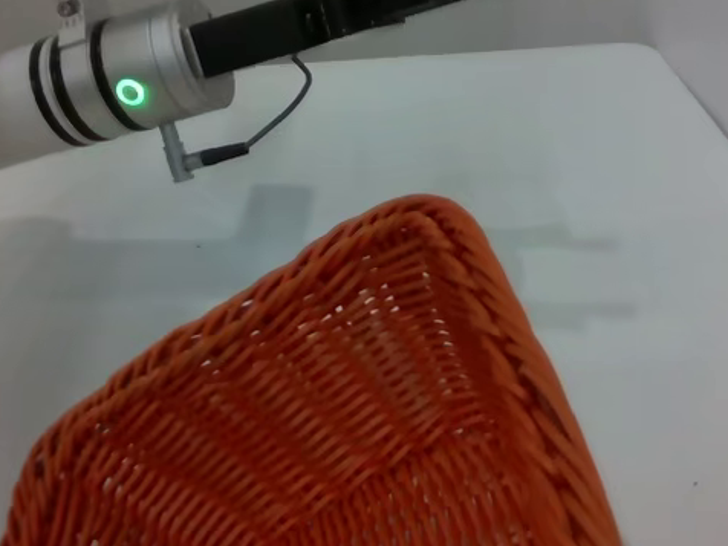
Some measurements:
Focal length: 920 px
<question>How far is it from the spot at pixel (626, 75) over to the spot at pixel (716, 22)? In inches, please. Format: JSON</question>
<answer>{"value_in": 3.6}</answer>
<question>How far does the spot at pixel (626, 75) lie from the point of view of this shot? In inches, please. Format: JSON</question>
<answer>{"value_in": 28.8}</answer>
<question>Of the spot at pixel (308, 81) and the spot at pixel (37, 107), which sits deeper in the scene? Format: JSON</question>
<answer>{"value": "spot at pixel (308, 81)"}</answer>
<question>What's the distance from my viewpoint to the spot at pixel (214, 214)? In inches, please. Format: JSON</question>
<answer>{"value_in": 23.4}</answer>
<question>Which one is deeper in the image, the spot at pixel (716, 22) or the spot at pixel (580, 329)? Format: JSON</question>
<answer>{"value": "spot at pixel (716, 22)"}</answer>
<question>From where this photo was taken, how far away is the spot at pixel (580, 358)? In inches, please. Format: JSON</question>
<answer>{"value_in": 18.4}</answer>
<question>Taking depth into account, what's the distance between the spot at pixel (37, 107) and the spot at pixel (308, 81)? In inches, please. Format: JSON</question>
<answer>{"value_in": 12.8}</answer>
